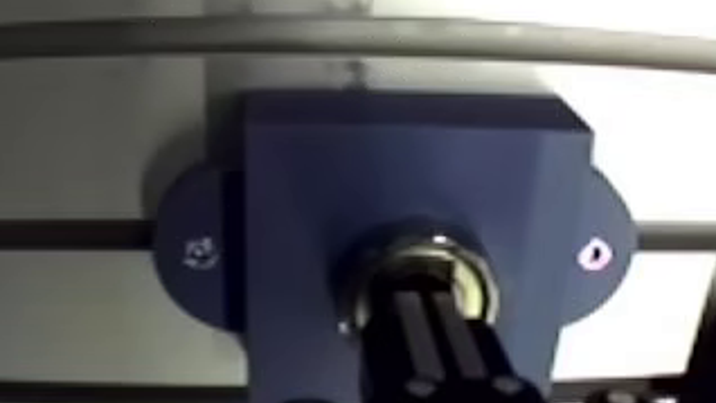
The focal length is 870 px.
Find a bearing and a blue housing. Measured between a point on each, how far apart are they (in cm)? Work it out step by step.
Bearing: pixel (413, 253), depth ≈ 17.9 cm
Blue housing: pixel (390, 172), depth ≈ 17.9 cm
Offset across the image ≈ 1.8 cm
Depth offset = 17.9 - 17.9 = 0.0 cm
Total distance = √(offset across the image² + depth offset²) = √(1.8² + 0.0²) = 1.8 cm
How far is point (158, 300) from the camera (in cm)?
22.0
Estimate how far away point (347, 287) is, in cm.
18.4
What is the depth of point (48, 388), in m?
0.24
